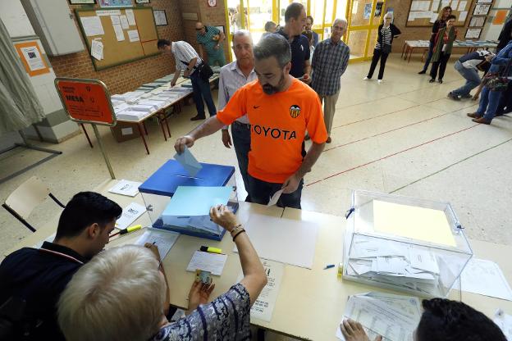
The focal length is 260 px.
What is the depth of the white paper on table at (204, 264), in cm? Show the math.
Opposite edges: (190, 259), (224, 265)
Physical span ≈ 17.8 cm
Span in pixels = √((224 − 190)² + (265 − 259)²) = 35 px
Depth = focal length × physical span ÷ span in pixels = 260 × 17.8 ÷ 35 = 132.2 cm
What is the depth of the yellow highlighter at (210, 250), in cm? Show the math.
Opposite edges: (199, 248), (222, 251)
Physical span ≈ 12.0 cm
Span in pixels = √((222 − 199)² + (251 − 248)²) = 23 px
Depth = focal length × physical span ÷ span in pixels = 260 × 12.0 ÷ 23 = 135.7 cm
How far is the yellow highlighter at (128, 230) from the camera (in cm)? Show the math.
Opposite edges: (109, 236), (142, 226)
Physical span ≈ 20.1 cm
Span in pixels = √((142 − 109)² + (236 − 226)²) = 34 px
Depth = focal length × physical span ÷ span in pixels = 260 × 20.1 ÷ 34 = 153.7 cm
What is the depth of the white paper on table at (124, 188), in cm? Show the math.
Opposite edges: (111, 186), (138, 191)
Physical span ≈ 20.6 cm
Span in pixels = √((138 − 111)² + (191 − 186)²) = 27 px
Depth = focal length × physical span ÷ span in pixels = 260 × 20.6 ÷ 27 = 198.4 cm
